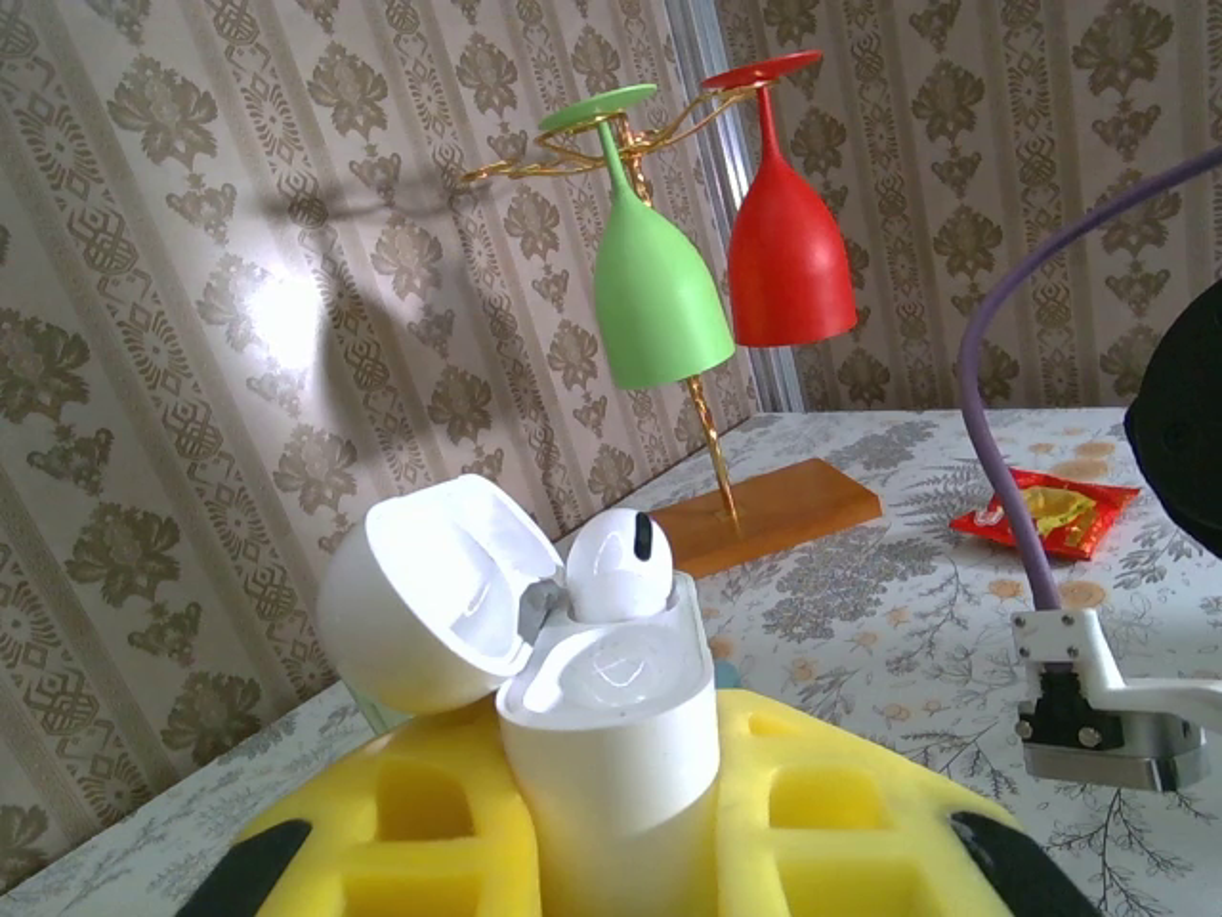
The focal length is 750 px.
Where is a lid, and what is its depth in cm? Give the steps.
Location: (426, 593)
Opposite edges: (362, 523), (513, 675)
Apparent size = sqrt((513 - 362)**2 + (675 - 523)**2) = 214 px
Actual size ~ 2.0 cm
Distance from the camera = focal length * actual size / apparent size = 750 * 2.0 / 214 = 7.0 cm
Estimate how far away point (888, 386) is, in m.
0.861
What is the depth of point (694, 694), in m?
0.065
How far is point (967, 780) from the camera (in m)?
0.329
